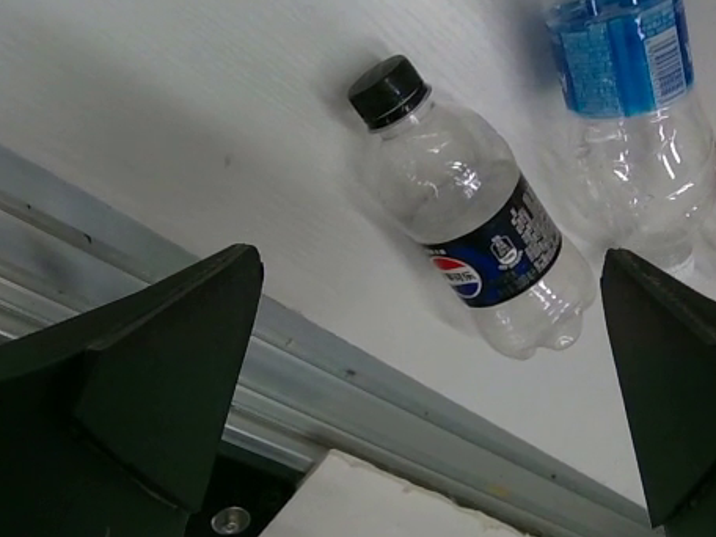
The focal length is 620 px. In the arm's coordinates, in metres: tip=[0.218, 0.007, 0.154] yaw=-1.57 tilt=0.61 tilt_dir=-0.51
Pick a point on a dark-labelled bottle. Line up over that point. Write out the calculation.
Dark-labelled bottle: pixel (470, 233)
Where the gripper would land: (336, 119)
Gap right in the picture: about 0.045 m
Gap up in the picture: about -0.040 m
Picture right, in the arm's axes = (cos(yaw), sin(yaw)) = (cos(-1.57), sin(-1.57)) = (0.001, -1.000)
Picture up, in the arm's axes = (-sin(yaw), cos(yaw)) = (1.000, 0.001)
Move = gap right * picture right + gap up * picture up = 0.045 * (0.001, -1.000) + (-0.040) * (1.000, 0.001) = (-0.040, -0.045) m
New position = tip + move = (0.218, 0.007) + (-0.040, -0.045) = (0.178, -0.038) m
Distance to move = sqrt((-0.040)^2 + (-0.045)^2) = 0.060 m
Lined up before the move (within 0.02 m)? 0.060 >= 0.02, so no
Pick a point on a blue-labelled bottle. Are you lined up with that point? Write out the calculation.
Blue-labelled bottle: pixel (619, 44)
Where the gripper would land: (336, 119)
Gap right in the picture: about 0.104 m
Gap up in the picture: about 0.036 m
Picture right, in the arm's axes = (cos(yaw), sin(yaw)) = (cos(-1.57), sin(-1.57)) = (0.001, -1.000)
Picture up, in the arm's axes = (-sin(yaw), cos(yaw)) = (1.000, 0.001)
Move = gap right * picture right + gap up * picture up = 0.104 * (0.001, -1.000) + 0.036 * (1.000, 0.001) = (0.036, -0.104) m
New position = tip + move = (0.218, 0.007) + (0.036, -0.104) = (0.254, -0.097) m
Distance to move = sqrt(0.036^2 + (-0.104)^2) = 0.110 m
Lined up (within 0.02 m)? 0.110 >= 0.02, so no
